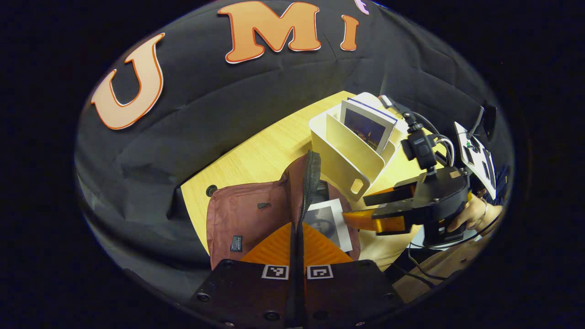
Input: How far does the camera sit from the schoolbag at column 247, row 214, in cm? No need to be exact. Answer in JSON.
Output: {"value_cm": 35}
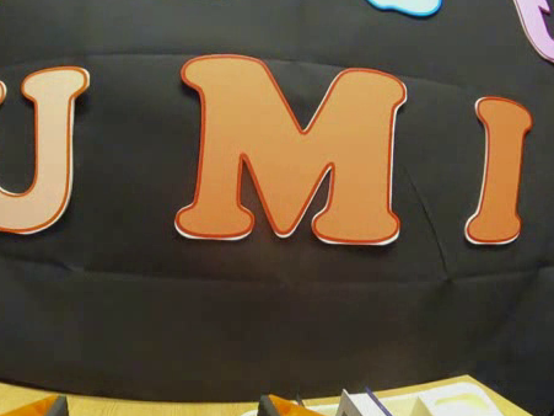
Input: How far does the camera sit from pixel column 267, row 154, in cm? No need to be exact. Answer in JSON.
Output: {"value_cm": 64}
